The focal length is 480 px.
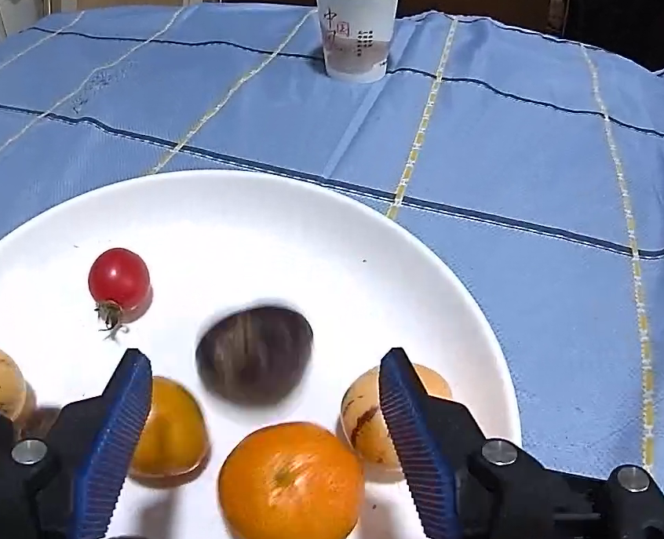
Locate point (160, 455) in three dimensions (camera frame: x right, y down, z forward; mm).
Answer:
(-57, 66, 151)

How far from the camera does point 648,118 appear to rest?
1.193 ft

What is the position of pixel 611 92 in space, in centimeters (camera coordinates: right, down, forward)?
(27.7, -16.2, 39.0)

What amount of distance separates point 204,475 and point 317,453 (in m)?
0.06

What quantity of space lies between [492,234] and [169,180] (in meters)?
0.18

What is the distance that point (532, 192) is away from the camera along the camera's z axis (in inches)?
11.56

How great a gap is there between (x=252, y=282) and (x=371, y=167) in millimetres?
127

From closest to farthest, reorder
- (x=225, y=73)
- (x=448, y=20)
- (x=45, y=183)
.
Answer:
(x=45, y=183), (x=225, y=73), (x=448, y=20)

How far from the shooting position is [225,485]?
0.14 meters

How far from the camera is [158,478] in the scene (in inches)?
6.56

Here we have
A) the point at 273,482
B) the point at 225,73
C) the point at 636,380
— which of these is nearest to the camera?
the point at 273,482

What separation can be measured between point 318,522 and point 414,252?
0.12 meters

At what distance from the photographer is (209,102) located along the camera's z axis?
358mm

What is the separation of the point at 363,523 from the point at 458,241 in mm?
162

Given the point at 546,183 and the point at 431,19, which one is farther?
the point at 431,19

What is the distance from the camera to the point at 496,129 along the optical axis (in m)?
0.34

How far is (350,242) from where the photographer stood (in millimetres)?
224

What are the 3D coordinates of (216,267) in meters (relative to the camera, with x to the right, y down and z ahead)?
(-0.056, -0.001, 0.229)

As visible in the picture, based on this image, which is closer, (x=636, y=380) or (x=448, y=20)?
(x=636, y=380)

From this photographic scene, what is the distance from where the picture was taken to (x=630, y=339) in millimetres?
218

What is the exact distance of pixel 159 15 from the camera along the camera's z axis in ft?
1.62

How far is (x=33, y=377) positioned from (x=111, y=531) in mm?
83

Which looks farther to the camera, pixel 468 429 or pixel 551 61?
pixel 551 61
